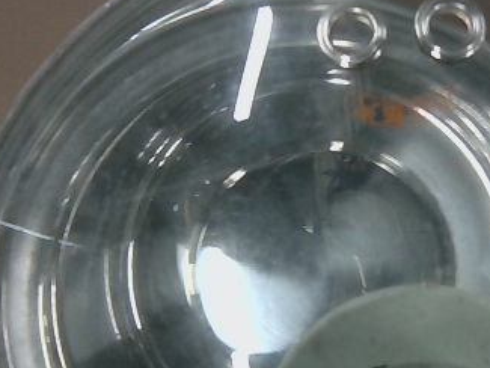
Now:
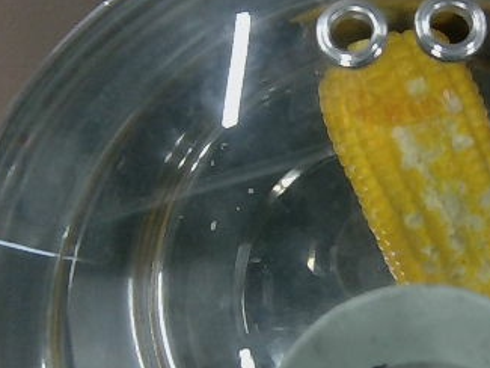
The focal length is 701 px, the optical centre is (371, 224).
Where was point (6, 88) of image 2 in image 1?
[13, 83]
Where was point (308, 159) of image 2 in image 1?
[255, 160]
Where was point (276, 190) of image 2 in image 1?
[228, 183]
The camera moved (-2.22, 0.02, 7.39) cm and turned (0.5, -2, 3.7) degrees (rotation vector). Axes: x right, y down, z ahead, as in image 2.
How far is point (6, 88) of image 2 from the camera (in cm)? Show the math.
Match in image 1: (13, 83)
Lens distortion: small
Without the rotation = (13, 83) rotated by (-0.5, 2, -3.7) degrees = (36, 114)
Shift in x = 36 - 6 = 30 px
Pixels from centre = 36 - 371 = -335 px
Depth = (focal length * move right - pixels from centre * move ahead) / shift = (701 * (-2.22) - (-335) * 7.39) / 30 = (-1556.22 - (-2475.65)) / 30 = 919.43 / 30 = 30.6 cm
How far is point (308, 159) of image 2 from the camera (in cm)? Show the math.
Match in image 1: (255, 160)
Lens distortion: small
Without the rotation = (255, 160) rotated by (-0.5, 2, -3.7) degrees = (276, 173)
Shift in x = 276 - 308 = -32 px
Pixels from centre = 276 - 371 = -95 px
Depth = (focal length * move right - pixels from centre * move ahead) / shift = (701 * (-2.22) - (-95) * 7.39) / (-32) = (-1556.22 - (-702.05)) / (-32) = -854.17 / (-32) = 26.7 cm
